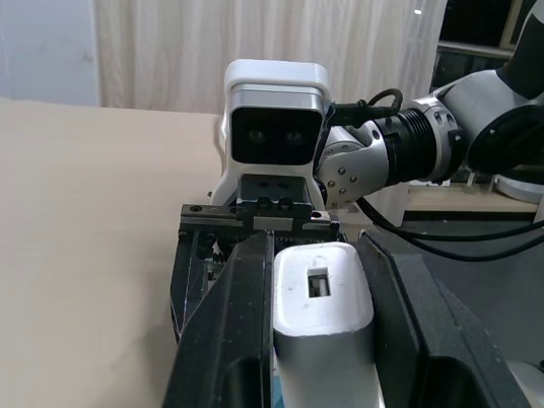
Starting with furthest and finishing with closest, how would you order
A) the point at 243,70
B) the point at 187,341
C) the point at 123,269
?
the point at 123,269
the point at 243,70
the point at 187,341

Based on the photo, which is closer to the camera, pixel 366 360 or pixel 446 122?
pixel 366 360

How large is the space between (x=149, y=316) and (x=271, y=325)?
15.2cm

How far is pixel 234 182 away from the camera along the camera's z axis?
0.663 feet

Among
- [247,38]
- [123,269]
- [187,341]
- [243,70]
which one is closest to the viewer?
[187,341]

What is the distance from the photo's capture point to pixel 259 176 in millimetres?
196

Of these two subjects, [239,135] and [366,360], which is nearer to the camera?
[366,360]

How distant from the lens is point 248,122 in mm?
172

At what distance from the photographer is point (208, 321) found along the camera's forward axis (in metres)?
0.067

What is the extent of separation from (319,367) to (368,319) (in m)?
0.014

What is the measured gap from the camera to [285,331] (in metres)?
0.076

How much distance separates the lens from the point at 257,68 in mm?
176

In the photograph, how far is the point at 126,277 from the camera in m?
0.229

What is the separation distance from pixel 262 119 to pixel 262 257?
0.098 metres

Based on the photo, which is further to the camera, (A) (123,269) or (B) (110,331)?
(A) (123,269)

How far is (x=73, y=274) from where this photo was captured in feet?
0.749

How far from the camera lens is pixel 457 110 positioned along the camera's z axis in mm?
300

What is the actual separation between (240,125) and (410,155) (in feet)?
0.546

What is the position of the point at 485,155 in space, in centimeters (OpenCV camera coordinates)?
(15.6, -3.5, 29.1)

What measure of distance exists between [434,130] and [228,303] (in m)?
0.265

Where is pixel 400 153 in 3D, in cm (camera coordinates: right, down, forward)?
(9.3, -3.7, 29.1)

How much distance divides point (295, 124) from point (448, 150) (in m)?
0.168

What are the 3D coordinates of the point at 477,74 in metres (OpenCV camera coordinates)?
(0.156, -0.099, 0.303)
